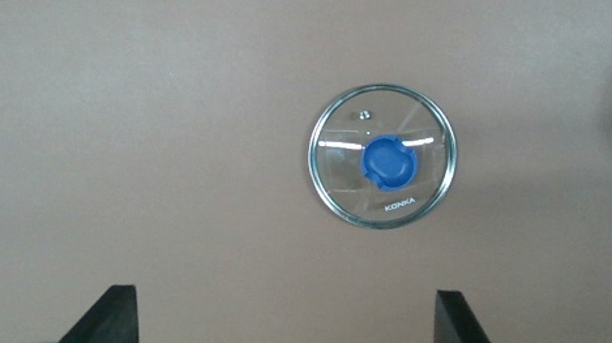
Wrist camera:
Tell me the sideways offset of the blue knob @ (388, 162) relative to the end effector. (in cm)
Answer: 8.5 right
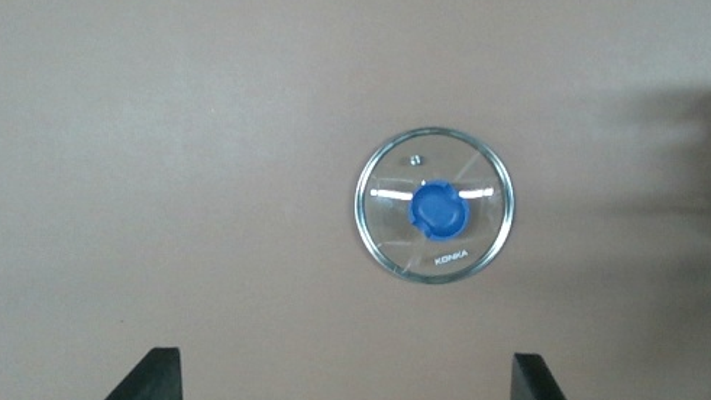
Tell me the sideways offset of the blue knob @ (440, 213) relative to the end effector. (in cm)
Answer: 6.9 right
